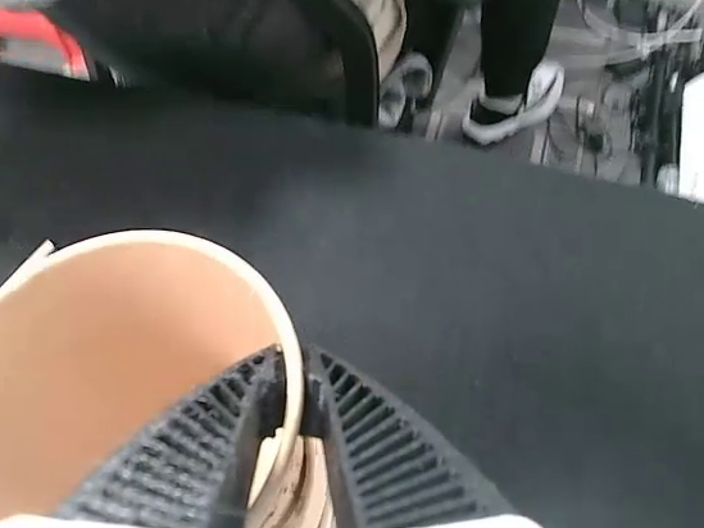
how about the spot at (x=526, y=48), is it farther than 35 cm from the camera Yes
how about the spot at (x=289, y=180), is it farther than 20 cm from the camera Yes
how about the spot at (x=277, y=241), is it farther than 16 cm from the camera Yes
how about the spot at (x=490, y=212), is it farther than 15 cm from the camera Yes
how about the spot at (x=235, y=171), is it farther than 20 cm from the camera Yes
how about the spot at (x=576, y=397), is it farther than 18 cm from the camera Yes
